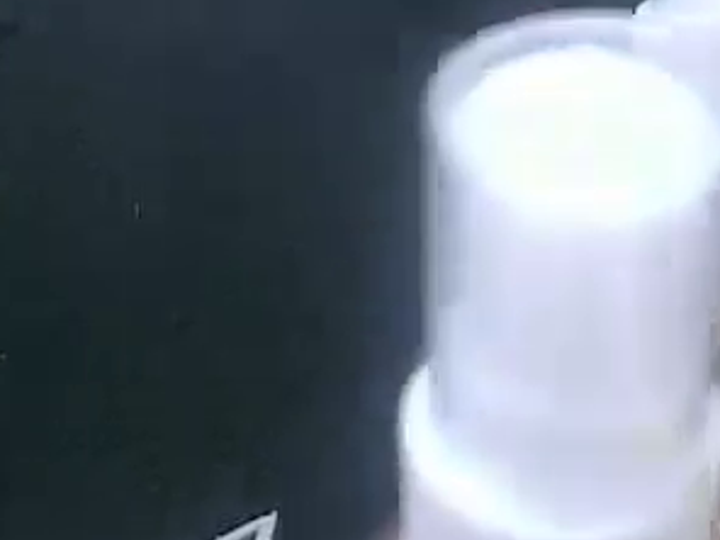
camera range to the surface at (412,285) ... 11.3 inches
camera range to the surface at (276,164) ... 13.2 inches
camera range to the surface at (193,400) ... 10.3 inches
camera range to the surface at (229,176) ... 13.1 inches
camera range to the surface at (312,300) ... 11.2 inches
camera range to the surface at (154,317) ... 11.3 inches
